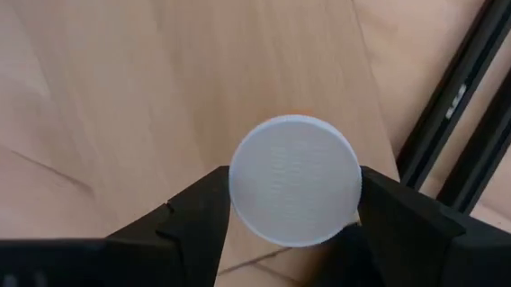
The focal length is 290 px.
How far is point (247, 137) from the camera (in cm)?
9.5
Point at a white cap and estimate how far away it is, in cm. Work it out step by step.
Location: (295, 170)
Endpoints: (229, 180), (360, 180)
Apparent size = 360 - 229 = 131 px
Physical size: about 4.2 cm
Depth = focal length * physical size / apparent size = 290 * 4.2 / 131 = 9.3 cm
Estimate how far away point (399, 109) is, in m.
0.25
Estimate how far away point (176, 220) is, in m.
0.06
